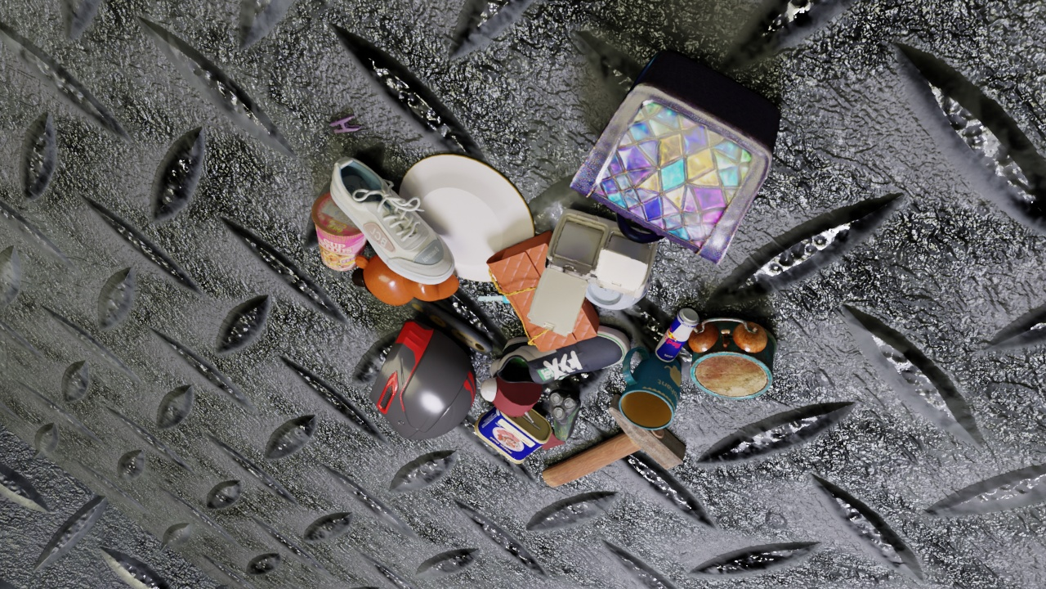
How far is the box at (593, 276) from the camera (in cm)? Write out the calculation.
Edge pixels: (598, 216), (561, 335)
True size ≈ 16.2 cm
Apparent size = √((598 − 561)² + (335 − 216)²) = 125 px
Focal length ≈ 750 px
Distance from the camera = focal length × true size / apparent size = 750 × 16.2 / 125 = 97.2 cm
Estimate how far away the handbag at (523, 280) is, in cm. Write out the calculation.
Edge pixels: (514, 244), (572, 344)
True size ≈ 17.6 cm
Apparent size = √((572 − 514)² + (344 − 244)²) = 116 px
Distance from the camera = focal length × true size / apparent size = 750 × 17.6 / 116 = 113.8 cm
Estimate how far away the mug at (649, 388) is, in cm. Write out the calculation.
Edge pixels: (645, 348), (645, 429)
True size ≈ 12.5 cm
Apparent size = 429 − 348 = 81 px
Distance from the camera = focal length × true size / apparent size = 750 × 12.5 / 81 = 115.7 cm
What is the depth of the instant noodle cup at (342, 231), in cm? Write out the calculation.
Edge pixels: (311, 211), (355, 265)
True size ≈ 11.3 cm
Apparent size = √((355 − 311)² + (265 − 211)²) = 70 px
Distance from the camera = focal length × true size / apparent size = 750 × 11.3 / 70 = 121.1 cm
